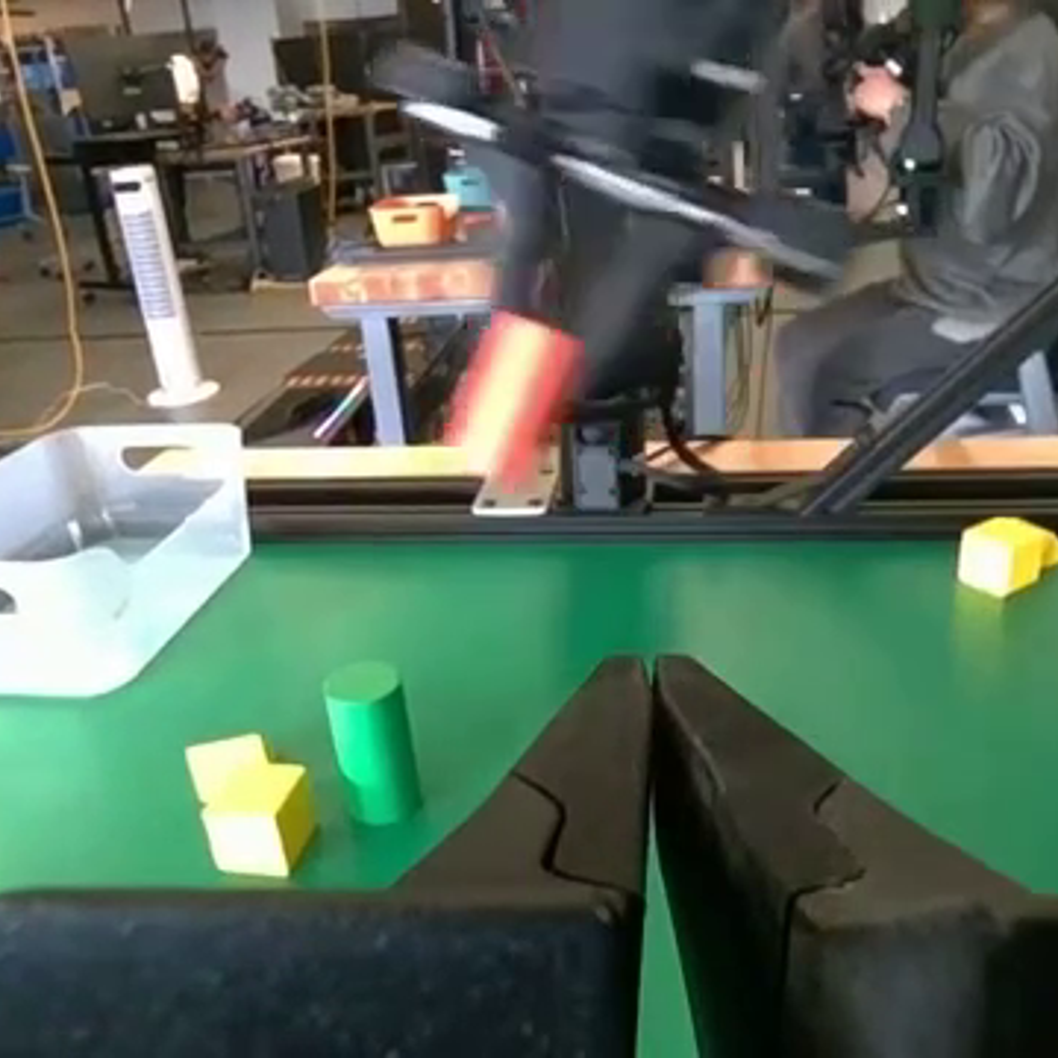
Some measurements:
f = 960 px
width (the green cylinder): 3.0 cm
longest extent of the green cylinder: 6.7 cm
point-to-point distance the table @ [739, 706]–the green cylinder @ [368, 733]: 29.5 cm
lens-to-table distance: 9.0 cm
